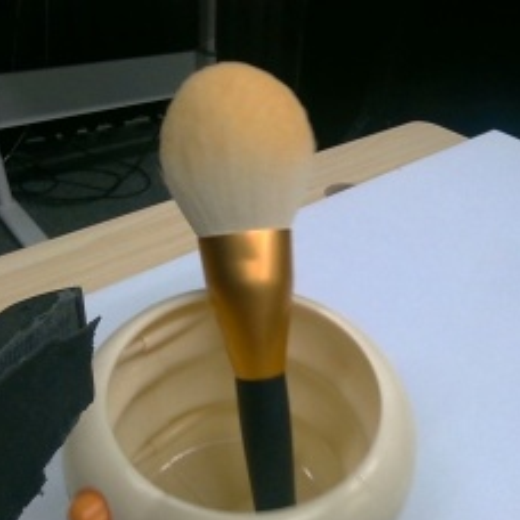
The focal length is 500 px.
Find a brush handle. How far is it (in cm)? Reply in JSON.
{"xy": [261, 393], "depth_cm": 15.5}
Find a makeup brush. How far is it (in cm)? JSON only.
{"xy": [236, 133], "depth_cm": 13.7}
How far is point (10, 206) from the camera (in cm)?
156.8
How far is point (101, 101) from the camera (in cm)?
163.7
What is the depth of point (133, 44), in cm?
165.1
